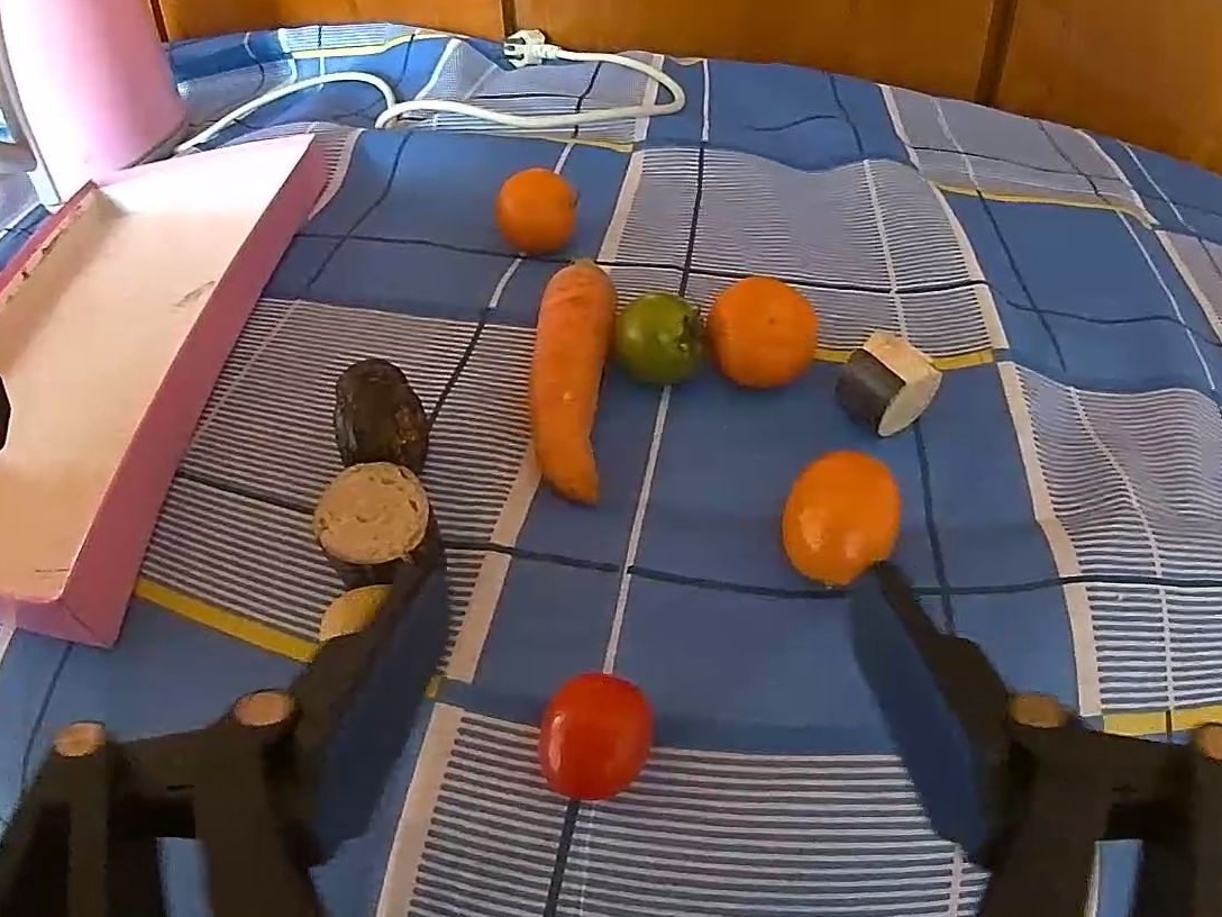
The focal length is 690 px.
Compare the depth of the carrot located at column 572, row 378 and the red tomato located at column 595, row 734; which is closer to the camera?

the red tomato

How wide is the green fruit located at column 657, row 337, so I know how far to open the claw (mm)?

31 mm

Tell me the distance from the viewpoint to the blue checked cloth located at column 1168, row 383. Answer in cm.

25 cm

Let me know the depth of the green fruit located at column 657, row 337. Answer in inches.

9 in

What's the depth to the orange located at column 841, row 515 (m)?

0.18 m

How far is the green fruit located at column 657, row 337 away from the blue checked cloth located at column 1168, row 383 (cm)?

23 cm

